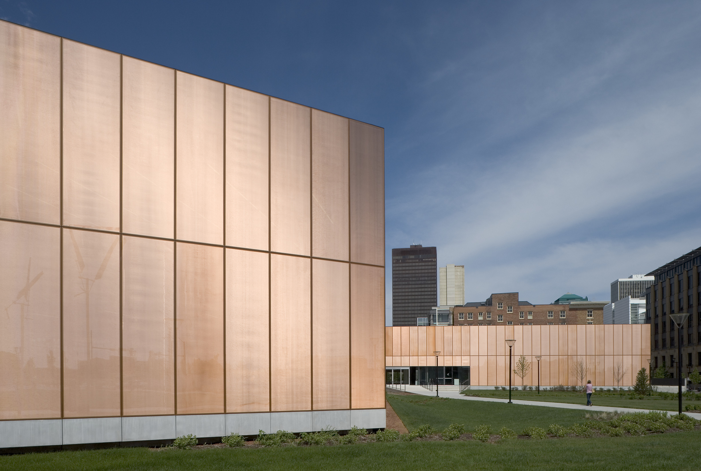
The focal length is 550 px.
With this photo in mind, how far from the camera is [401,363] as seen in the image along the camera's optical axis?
73625 millimetres

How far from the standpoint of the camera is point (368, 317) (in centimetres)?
1919

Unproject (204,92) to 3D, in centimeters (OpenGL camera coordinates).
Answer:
(-443, 432, -1661)

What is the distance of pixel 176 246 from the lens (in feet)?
51.3

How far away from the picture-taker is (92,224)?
14.4 metres

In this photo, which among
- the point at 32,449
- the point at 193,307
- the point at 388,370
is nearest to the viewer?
the point at 32,449

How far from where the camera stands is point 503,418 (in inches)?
1043

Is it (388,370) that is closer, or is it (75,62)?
(75,62)

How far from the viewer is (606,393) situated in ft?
173

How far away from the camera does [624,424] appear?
18.8 meters

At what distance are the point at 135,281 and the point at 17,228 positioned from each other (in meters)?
3.07

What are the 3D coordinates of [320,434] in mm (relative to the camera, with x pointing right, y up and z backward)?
(-917, -6093, -16812)

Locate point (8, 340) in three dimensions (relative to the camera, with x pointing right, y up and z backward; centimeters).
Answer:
(-811, -248, -1301)

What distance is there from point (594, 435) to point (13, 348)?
17.4 meters

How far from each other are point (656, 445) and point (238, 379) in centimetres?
1193

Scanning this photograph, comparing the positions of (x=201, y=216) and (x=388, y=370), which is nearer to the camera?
(x=201, y=216)

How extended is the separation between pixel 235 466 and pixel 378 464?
125 inches

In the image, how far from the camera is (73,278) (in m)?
14.0

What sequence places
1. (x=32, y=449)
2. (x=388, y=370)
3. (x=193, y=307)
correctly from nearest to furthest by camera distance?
(x=32, y=449), (x=193, y=307), (x=388, y=370)

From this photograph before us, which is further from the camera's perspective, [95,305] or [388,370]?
[388,370]

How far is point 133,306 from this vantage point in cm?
1473

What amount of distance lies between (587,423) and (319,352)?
10.4 meters

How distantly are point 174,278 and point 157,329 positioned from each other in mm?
1483
